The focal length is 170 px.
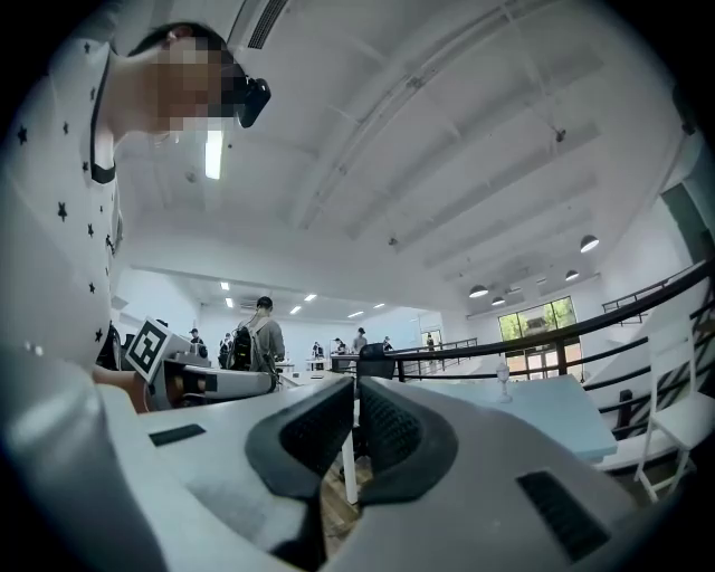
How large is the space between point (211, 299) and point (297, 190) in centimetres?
536.3

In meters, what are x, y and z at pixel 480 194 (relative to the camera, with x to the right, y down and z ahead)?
(2.468, -1.922, 2.678)

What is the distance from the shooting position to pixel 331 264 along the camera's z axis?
332.1cm

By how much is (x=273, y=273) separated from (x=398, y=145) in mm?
2725

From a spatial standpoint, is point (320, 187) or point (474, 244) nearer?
point (320, 187)

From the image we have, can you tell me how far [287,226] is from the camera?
9.586 feet

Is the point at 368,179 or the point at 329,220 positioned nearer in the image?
the point at 368,179

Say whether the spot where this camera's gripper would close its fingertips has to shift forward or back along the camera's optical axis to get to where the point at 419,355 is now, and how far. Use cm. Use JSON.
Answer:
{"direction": "forward", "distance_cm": 136.9}

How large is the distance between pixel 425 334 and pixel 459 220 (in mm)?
3652

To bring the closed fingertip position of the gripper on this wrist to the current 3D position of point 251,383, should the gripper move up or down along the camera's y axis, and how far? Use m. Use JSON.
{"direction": "down", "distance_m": 0.048}

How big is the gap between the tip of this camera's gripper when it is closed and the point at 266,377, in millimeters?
123

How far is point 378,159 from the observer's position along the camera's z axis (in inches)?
82.81

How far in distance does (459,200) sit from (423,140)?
166.3 cm

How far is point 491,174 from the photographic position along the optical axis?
226.5 cm

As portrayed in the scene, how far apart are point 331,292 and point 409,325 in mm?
3547

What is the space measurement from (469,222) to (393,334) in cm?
418.0

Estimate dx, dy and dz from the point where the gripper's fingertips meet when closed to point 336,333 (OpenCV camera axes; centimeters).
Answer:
(-73.6, 146.4, 573.3)

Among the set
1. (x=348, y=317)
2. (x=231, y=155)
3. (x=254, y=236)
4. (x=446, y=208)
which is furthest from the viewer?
(x=348, y=317)

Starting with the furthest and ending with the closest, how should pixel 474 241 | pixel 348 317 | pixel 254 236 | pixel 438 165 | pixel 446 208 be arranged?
pixel 348 317 → pixel 474 241 → pixel 446 208 → pixel 254 236 → pixel 438 165

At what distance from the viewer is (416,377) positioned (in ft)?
4.932

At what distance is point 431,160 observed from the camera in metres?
2.099

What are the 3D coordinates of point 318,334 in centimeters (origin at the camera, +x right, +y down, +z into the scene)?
(-136.5, 154.6, 574.5)

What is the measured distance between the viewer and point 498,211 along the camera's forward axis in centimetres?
305.2

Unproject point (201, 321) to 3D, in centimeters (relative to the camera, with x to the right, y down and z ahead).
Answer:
(-544.1, 106.4, 459.5)

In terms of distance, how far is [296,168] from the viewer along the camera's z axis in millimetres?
1976

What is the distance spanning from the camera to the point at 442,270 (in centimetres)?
546.8
